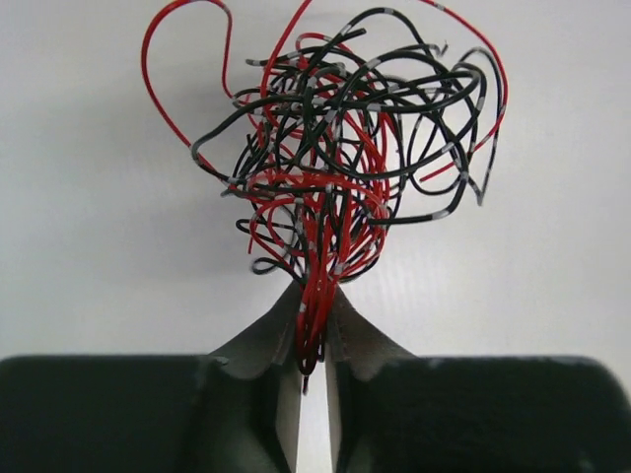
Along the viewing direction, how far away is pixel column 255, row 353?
about 3.1 inches

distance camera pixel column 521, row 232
about 8.6 inches

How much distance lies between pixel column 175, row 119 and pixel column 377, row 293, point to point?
about 5.4 inches

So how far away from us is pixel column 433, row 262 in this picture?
about 8.5 inches

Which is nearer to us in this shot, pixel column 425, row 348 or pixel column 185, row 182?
pixel column 185, row 182

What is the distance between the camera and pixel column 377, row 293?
about 8.5 inches

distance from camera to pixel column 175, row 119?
about 7.3 inches

